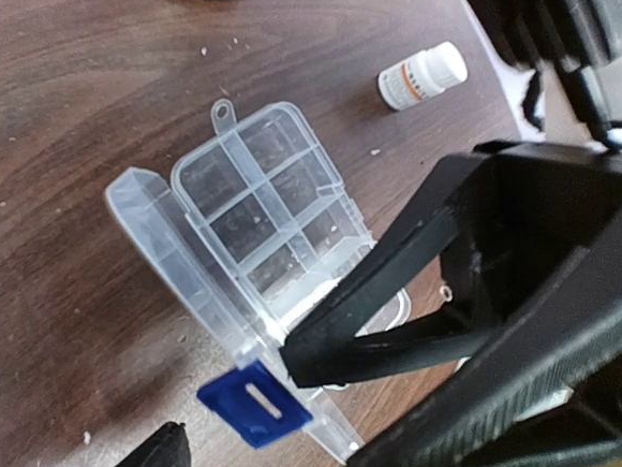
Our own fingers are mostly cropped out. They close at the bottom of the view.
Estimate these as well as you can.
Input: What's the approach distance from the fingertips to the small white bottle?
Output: 7.1 in
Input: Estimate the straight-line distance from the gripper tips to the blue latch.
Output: 1.0 in
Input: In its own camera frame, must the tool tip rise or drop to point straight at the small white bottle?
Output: Up
